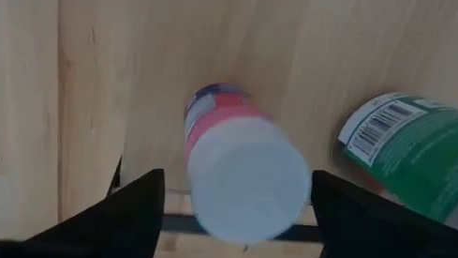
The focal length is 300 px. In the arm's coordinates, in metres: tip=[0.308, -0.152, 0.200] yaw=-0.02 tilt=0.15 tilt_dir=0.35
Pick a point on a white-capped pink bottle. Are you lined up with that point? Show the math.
White-capped pink bottle: at (237, 171)
Going straight down, the gripper lands at: (243, 187)
Gap right in the image ~ -0.005 m
Gap up in the image ~ 0.013 m
Image right, in the arm's axes = (cos(yaw), sin(yaw)) = (cos(-0.02), sin(-0.02)) = (1.000, -0.020)
Image up, in the arm's axes = (-sin(yaw), cos(yaw)) = (0.020, 1.000)
Move = gap right * image right + gap up * image up = -0.005 * (1.000, -0.020) + 0.013 * (0.020, 1.000) = (-0.005, 0.013) m
Target = tip + move = (0.308, -0.152) + (-0.005, 0.013) = (0.303, -0.139) m
Length of the move = sqrt((-0.005)**2 + 0.013**2) = 0.014 m
Lined up (within 0.02 m)? 0.014 < 0.02, so yes
